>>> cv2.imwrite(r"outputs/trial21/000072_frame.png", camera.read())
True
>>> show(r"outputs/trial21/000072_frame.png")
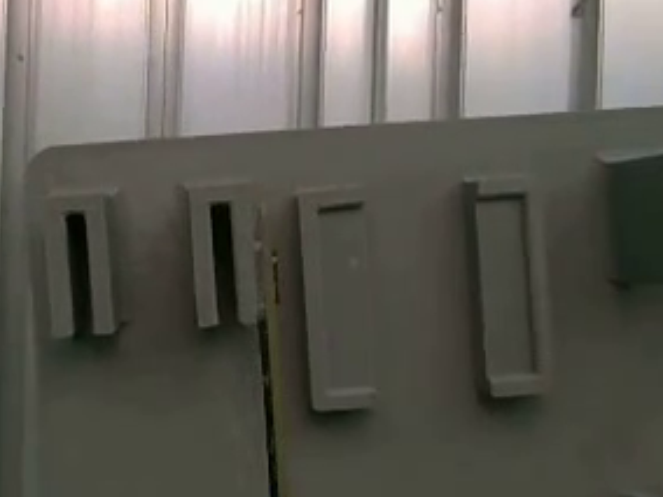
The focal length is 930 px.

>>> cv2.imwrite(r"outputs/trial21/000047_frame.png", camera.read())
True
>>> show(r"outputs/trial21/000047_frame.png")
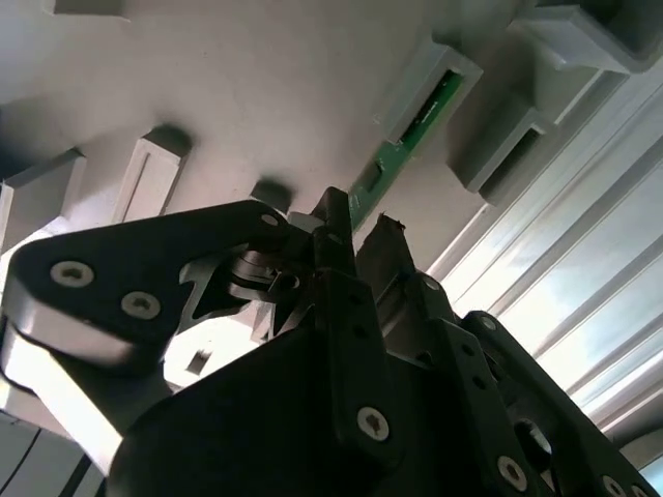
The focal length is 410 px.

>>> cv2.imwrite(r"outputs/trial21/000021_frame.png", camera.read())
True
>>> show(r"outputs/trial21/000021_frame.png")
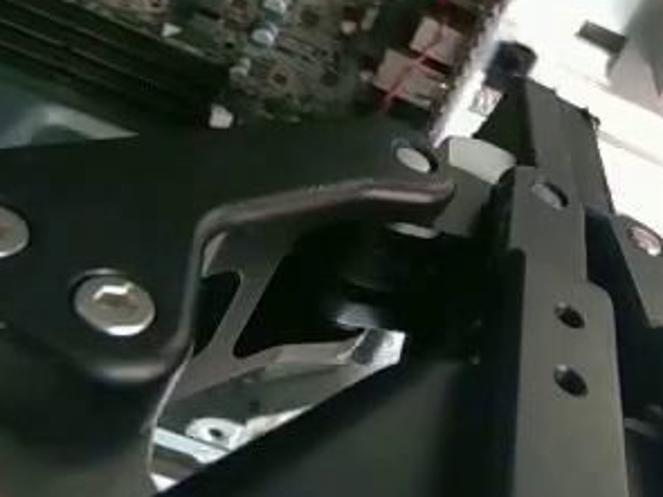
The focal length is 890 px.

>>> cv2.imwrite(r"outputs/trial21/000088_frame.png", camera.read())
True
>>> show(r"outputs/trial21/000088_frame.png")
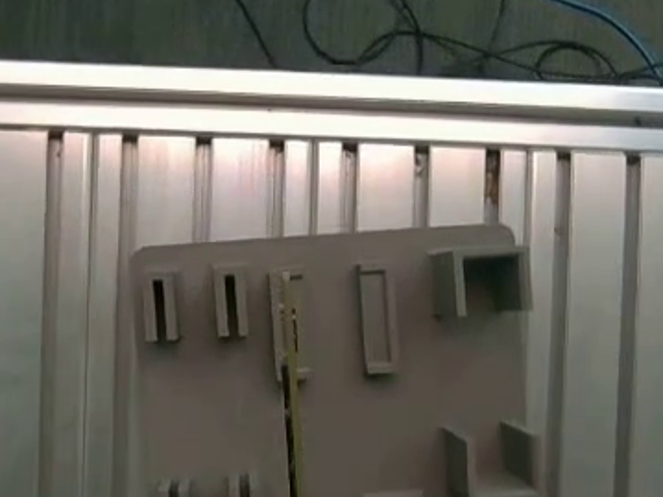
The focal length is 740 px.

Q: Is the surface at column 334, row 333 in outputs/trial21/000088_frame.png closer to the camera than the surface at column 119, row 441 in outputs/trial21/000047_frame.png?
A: Nope.
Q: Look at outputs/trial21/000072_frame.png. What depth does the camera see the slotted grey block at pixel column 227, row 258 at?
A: Approximately 24.4 centimeters.
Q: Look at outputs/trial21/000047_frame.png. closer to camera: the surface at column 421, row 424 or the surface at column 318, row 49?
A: The surface at column 421, row 424.
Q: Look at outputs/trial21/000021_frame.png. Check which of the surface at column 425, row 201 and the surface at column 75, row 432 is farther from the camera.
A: The surface at column 425, row 201.
